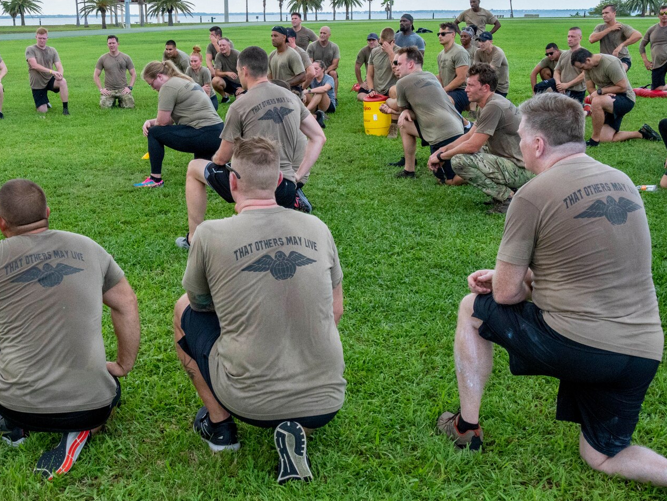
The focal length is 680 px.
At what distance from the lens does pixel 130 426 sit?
358cm

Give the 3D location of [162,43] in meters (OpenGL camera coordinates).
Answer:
(-9.27, 11.19, -36.37)

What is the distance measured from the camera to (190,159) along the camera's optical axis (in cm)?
1031

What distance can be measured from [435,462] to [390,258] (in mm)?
2992

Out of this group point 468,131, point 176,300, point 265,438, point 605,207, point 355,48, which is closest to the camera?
point 605,207

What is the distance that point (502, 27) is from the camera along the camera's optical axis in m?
46.9

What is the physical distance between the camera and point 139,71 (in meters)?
22.6

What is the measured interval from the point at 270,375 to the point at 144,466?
878 millimetres

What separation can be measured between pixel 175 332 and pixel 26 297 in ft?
2.61

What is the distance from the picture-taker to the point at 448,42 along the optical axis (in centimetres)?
1193

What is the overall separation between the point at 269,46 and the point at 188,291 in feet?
105

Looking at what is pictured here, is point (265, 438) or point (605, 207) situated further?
point (265, 438)

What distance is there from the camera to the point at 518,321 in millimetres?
3157

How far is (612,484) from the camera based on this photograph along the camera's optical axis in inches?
126

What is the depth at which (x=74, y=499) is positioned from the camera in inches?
117

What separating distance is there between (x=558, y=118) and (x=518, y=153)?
15.6ft

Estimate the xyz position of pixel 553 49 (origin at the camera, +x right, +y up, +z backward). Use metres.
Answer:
(4.24, 3.90, -13.69)

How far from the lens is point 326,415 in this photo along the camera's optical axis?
3.09 meters

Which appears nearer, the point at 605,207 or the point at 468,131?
the point at 605,207

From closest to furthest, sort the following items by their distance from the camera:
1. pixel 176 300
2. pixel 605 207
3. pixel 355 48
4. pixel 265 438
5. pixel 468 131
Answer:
1. pixel 605 207
2. pixel 265 438
3. pixel 176 300
4. pixel 468 131
5. pixel 355 48

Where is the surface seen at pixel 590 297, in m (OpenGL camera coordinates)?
(1.09, -0.20, -3.01)

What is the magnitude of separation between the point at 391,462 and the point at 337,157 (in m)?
7.46

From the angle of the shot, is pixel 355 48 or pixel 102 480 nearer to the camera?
pixel 102 480
